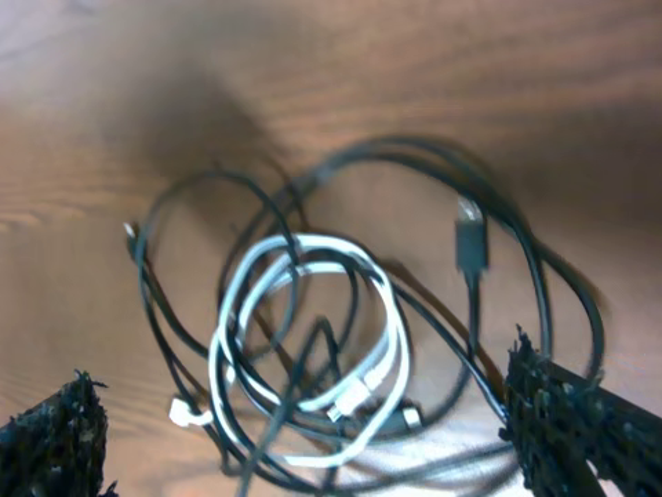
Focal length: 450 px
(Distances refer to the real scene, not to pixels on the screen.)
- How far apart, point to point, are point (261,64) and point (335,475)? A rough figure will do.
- 11 in
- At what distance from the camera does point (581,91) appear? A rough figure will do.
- 9 in
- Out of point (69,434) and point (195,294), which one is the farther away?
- Point (195,294)
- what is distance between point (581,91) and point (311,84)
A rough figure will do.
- 6 in
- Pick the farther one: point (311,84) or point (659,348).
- Point (311,84)
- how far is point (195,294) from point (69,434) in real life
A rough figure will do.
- 10 in
